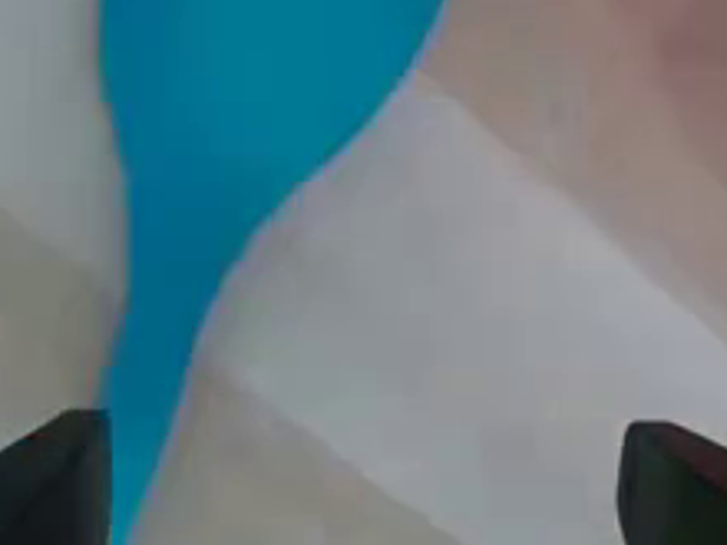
Q: From the viewpoint of this shot, is point column 378, row 262 under 0.07 m away? Yes or no?
A: no
Q: How far off is point column 447, row 331 from whoever took this picture? Give it in meters.
A: 0.140
Q: Is point column 242, row 374 further away from the camera than point column 84, row 487? Yes or no?
A: yes
Q: Which is at a greater distance from the camera, point column 520, row 493 or point column 338, row 100?
A: point column 520, row 493
Q: Measure point column 84, row 487 to point column 252, row 14, straight line. Give it in meters.
A: 0.056
